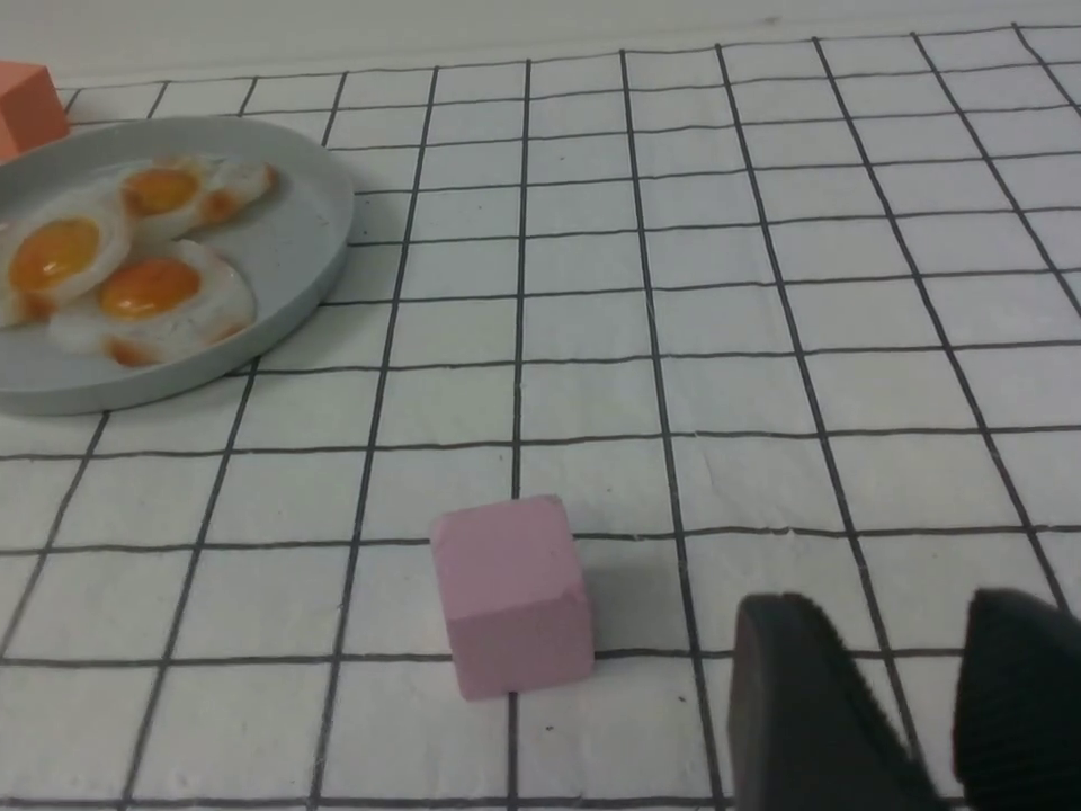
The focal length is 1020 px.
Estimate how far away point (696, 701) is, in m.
0.255
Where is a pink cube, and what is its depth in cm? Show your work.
Pixel: (506, 555)
Opposite edges: (495, 504), (532, 689)
Span in pixels = sqrt((532 - 495)^2 + (689 - 504)^2) = 189 px
Physical span ≈ 4.7 cm
Distance from the camera = focal length * physical span / span in pixels = 1020 * 4.7 / 189 = 25.4 cm
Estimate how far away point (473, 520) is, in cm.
25.6
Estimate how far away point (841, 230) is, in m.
0.394
